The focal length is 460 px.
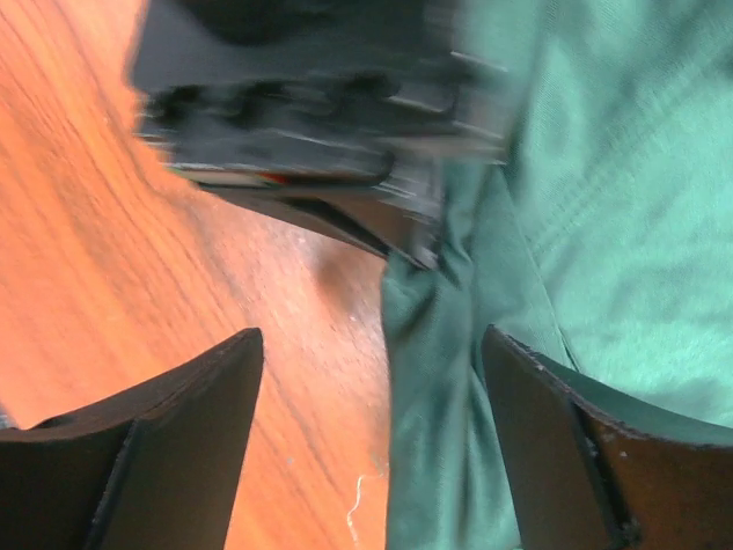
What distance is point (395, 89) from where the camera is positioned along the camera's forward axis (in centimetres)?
7.7

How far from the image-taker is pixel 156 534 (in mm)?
79

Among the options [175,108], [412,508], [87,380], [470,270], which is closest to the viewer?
[175,108]

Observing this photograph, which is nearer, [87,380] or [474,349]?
[474,349]

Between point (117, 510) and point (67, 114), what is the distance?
0.184 m

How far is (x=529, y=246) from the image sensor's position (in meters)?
0.175

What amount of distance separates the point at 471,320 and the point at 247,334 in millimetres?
93

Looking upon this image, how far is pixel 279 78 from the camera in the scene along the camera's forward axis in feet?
0.279

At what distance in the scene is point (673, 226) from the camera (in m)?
0.165

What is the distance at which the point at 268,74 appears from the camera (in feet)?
0.282

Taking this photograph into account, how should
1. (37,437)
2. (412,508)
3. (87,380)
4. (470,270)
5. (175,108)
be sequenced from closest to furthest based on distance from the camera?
(37,437)
(175,108)
(470,270)
(412,508)
(87,380)

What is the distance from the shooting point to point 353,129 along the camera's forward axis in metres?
0.084

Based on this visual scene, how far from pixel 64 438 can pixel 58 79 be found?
0.606 ft

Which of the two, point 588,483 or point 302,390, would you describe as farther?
point 302,390

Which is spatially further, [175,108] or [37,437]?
[175,108]

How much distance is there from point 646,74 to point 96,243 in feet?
0.756

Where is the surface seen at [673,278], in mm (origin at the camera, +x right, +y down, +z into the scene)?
(117, 1, 169)

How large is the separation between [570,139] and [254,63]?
0.401 ft

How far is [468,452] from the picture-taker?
19.9cm

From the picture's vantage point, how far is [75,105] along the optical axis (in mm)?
190

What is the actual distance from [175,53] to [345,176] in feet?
0.154

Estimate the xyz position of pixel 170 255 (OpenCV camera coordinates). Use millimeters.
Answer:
(-86, -9, 201)

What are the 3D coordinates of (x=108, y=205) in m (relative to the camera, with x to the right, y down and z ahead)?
(-0.113, -0.030, 0.200)
